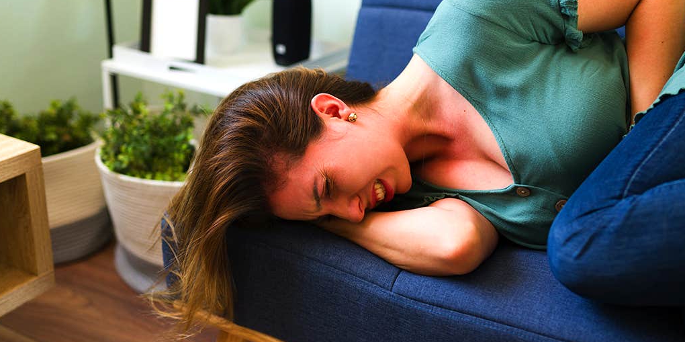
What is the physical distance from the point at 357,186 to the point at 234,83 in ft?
2.61

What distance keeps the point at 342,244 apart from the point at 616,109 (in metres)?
0.50

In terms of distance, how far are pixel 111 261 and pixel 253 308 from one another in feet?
2.80

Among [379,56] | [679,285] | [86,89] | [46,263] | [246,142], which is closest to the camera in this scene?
[679,285]

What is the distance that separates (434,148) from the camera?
1182 millimetres

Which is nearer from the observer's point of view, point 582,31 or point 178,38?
point 582,31

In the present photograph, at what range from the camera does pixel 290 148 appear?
39.6 inches

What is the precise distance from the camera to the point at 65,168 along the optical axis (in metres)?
1.71

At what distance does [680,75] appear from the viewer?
95cm

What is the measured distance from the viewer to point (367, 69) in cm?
155

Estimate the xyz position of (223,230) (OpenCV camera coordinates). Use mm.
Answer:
(-189, 95, 1037)

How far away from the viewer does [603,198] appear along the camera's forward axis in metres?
0.87

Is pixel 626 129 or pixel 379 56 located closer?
pixel 626 129

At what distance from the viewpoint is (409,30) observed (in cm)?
151

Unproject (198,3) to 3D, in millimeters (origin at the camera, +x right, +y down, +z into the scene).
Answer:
(-401, -467, 1808)

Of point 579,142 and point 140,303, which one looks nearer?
point 579,142

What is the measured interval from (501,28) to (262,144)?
1.50 feet

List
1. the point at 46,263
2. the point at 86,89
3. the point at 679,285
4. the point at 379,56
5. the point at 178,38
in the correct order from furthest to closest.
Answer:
the point at 86,89
the point at 178,38
the point at 379,56
the point at 46,263
the point at 679,285

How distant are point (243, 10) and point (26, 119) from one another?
0.71 metres

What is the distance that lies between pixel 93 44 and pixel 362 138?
1523 mm

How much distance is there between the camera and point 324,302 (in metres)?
1.04

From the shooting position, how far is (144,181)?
1534 millimetres

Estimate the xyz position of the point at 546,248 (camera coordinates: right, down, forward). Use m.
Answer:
(0.33, 0.12, 1.04)
